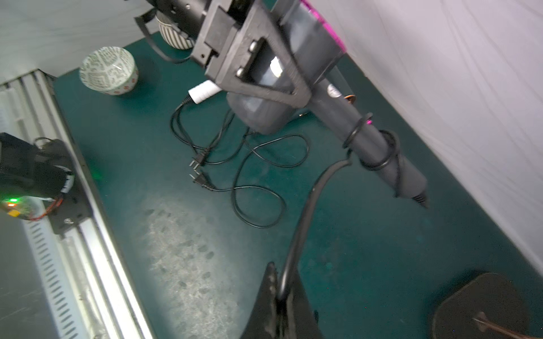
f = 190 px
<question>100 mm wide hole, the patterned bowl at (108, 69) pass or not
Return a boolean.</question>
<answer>False</answer>
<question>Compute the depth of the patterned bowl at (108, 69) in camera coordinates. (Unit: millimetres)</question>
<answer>473 mm.</answer>
